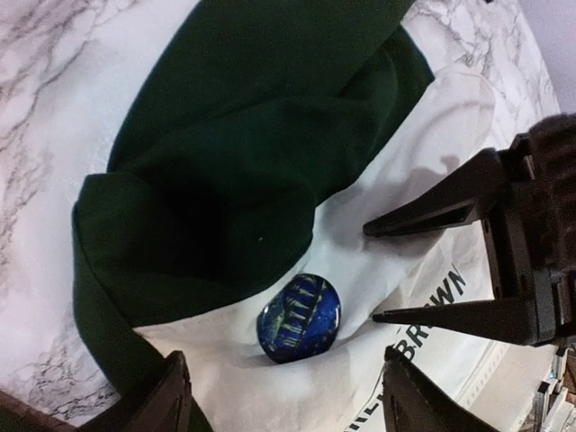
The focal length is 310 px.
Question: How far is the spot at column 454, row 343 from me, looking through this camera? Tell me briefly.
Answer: Estimated at 247 millimeters.

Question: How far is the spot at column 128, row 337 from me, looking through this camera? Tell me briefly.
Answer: Estimated at 97 millimeters.

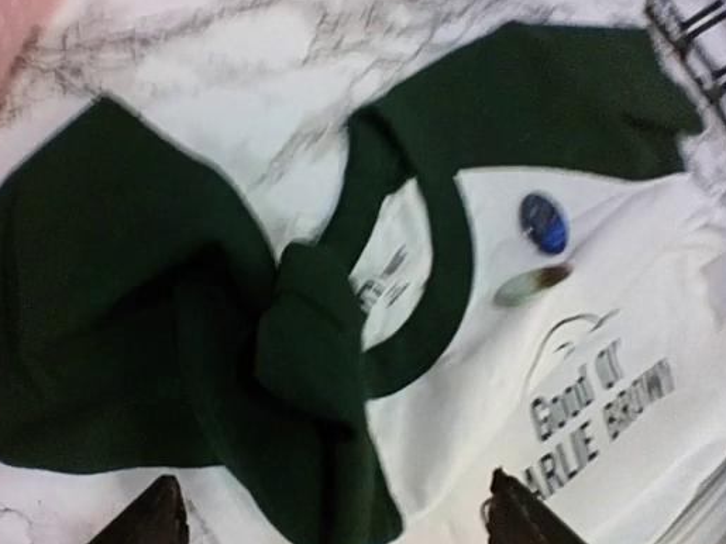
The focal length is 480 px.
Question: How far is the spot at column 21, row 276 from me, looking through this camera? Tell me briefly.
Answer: Estimated at 168 millimeters.

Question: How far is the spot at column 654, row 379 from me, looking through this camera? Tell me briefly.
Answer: Estimated at 327 millimeters.

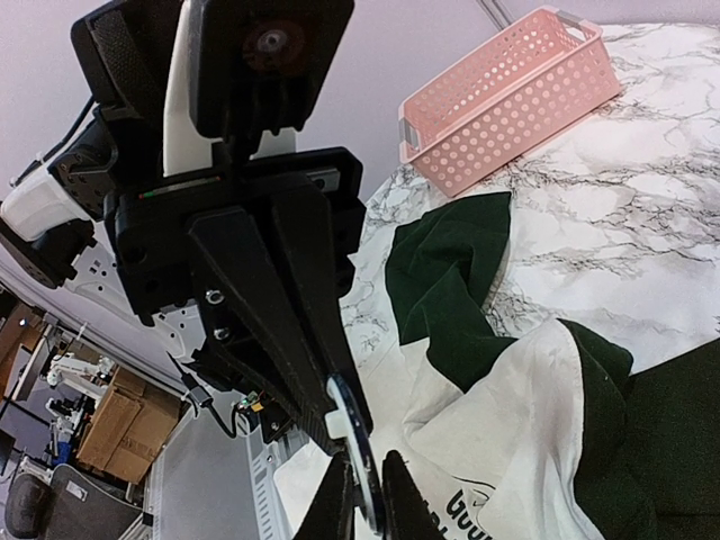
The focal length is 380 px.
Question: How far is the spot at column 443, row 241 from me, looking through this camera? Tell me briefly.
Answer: Estimated at 398 millimeters.

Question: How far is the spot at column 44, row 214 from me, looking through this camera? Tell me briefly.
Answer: Estimated at 254 millimeters.

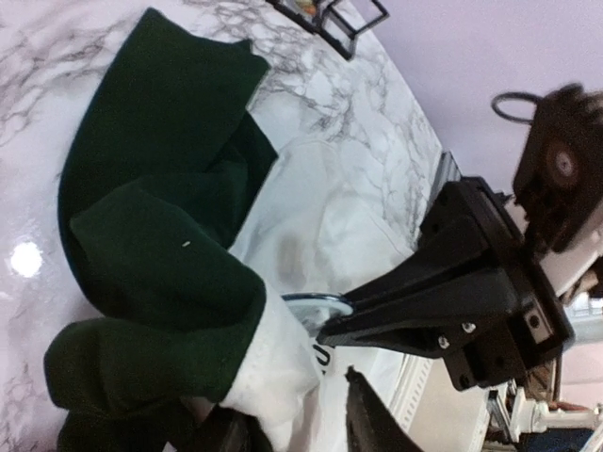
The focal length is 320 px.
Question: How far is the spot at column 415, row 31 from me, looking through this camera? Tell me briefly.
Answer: Estimated at 491 millimeters.

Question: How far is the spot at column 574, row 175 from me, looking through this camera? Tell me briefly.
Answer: Estimated at 72 millimeters.

